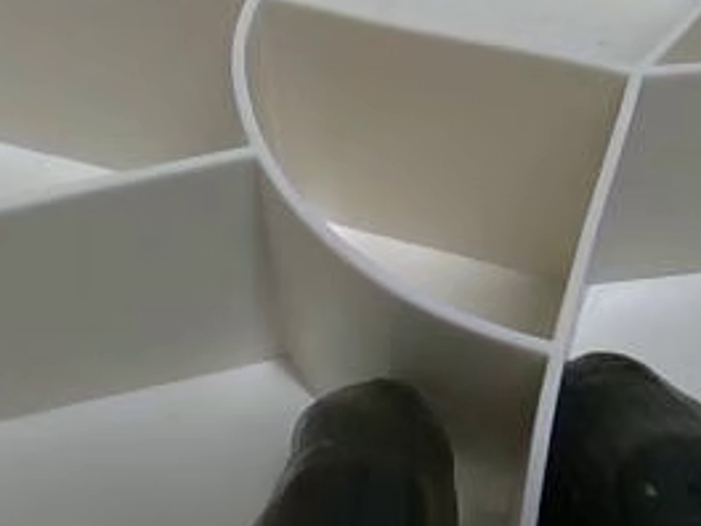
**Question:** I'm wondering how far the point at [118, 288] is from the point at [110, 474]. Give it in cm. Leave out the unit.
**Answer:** 2.2

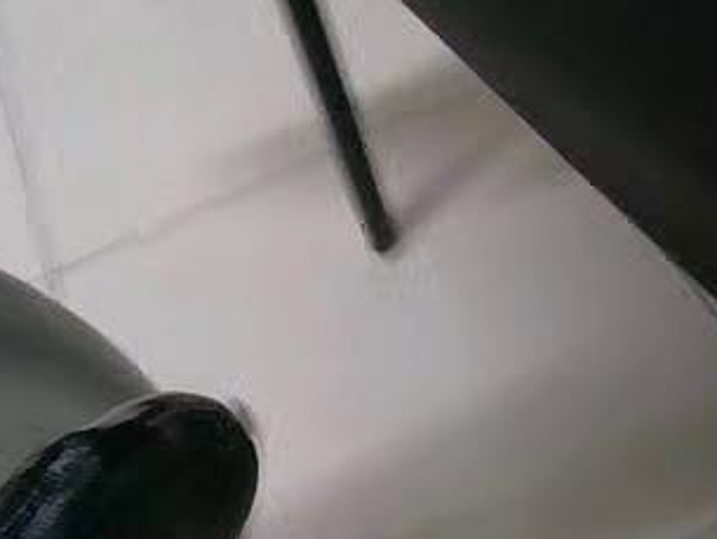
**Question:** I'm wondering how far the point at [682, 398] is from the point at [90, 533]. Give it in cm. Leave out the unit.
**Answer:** 77.8

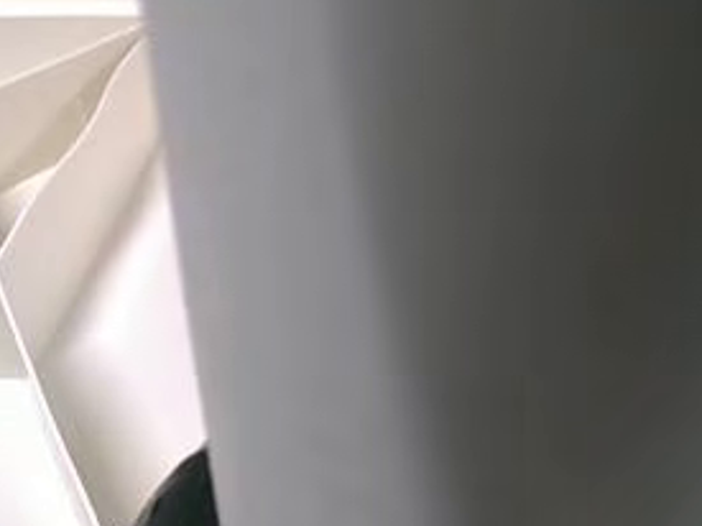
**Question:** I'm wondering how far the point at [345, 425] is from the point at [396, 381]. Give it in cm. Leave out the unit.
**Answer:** 0.5

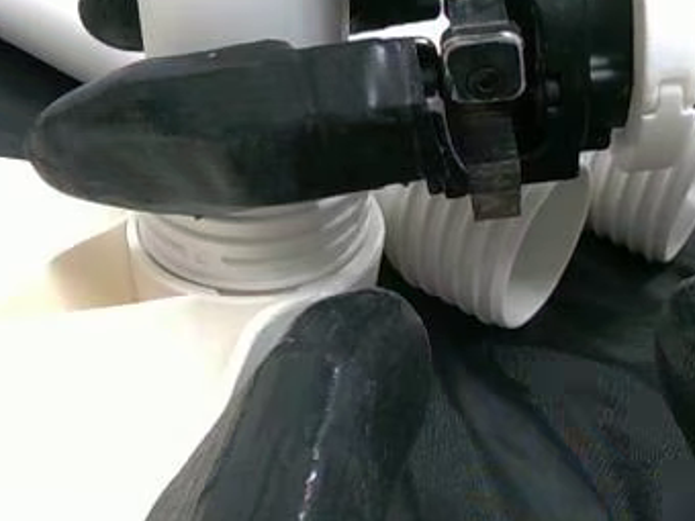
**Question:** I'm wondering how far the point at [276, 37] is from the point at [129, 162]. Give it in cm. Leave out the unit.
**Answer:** 3.4

